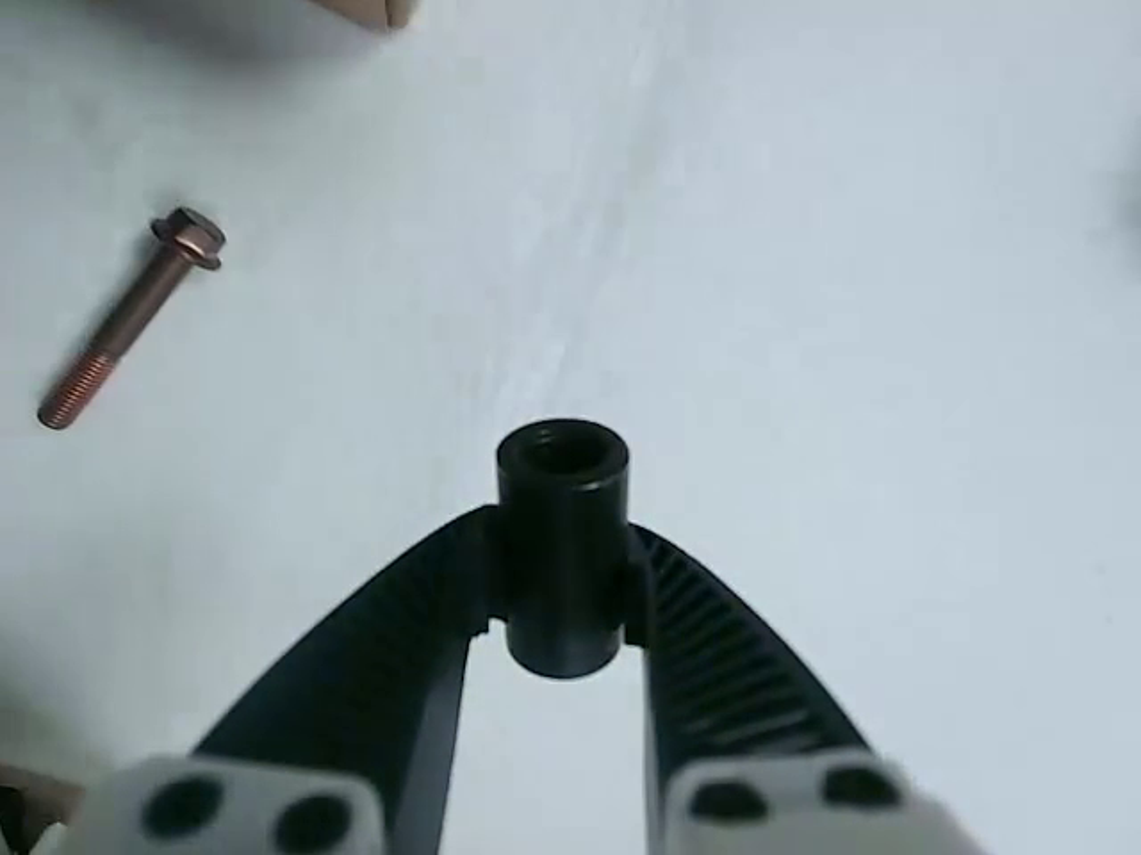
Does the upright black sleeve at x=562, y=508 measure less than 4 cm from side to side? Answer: Yep
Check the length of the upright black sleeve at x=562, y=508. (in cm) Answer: About 4.2 cm
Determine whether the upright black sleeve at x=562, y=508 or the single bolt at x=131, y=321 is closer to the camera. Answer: The upright black sleeve
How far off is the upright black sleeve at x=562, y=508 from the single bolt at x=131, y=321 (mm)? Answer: About 167 mm
